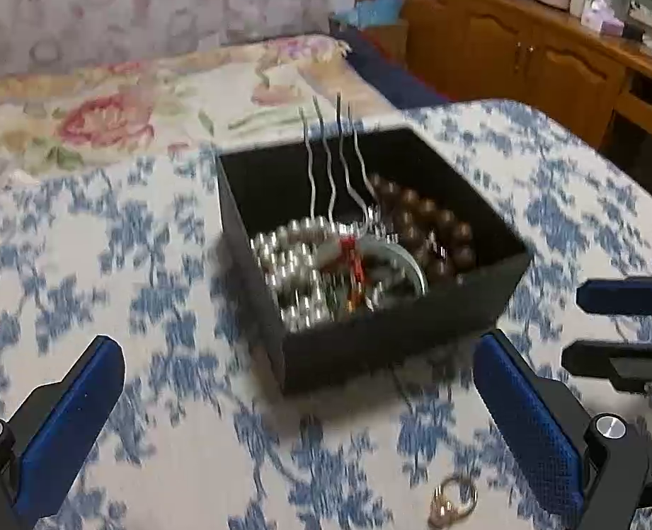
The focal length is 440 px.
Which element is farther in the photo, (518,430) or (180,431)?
(180,431)

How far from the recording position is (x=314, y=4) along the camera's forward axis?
191.7 centimetres

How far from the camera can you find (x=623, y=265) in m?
0.28

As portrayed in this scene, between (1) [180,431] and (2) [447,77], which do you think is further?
(2) [447,77]

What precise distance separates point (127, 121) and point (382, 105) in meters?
0.64

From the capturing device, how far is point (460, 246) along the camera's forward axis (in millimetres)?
235

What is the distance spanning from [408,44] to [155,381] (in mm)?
1975

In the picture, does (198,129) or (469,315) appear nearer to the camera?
(469,315)

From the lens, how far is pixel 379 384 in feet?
0.68

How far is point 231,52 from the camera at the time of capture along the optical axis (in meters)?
1.24

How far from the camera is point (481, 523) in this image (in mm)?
158

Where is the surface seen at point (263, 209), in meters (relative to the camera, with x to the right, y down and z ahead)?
(-0.038, -0.033, 0.262)

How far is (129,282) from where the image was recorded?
237 millimetres

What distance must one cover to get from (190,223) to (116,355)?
0.590 feet

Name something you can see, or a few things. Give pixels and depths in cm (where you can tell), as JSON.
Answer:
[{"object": "blue-flowered cloth", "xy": [173, 441], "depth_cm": 17.6}, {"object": "pearl string", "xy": [293, 257]}, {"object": "floral cover", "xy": [130, 102], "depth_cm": 98.9}, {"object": "black open box", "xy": [392, 335], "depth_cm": 18.9}, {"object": "gold ring", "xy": [450, 502]}]

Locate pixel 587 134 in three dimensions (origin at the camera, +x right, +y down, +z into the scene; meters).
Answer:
(0.862, -0.395, 1.188)

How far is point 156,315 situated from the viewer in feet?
0.73

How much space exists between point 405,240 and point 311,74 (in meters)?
1.05
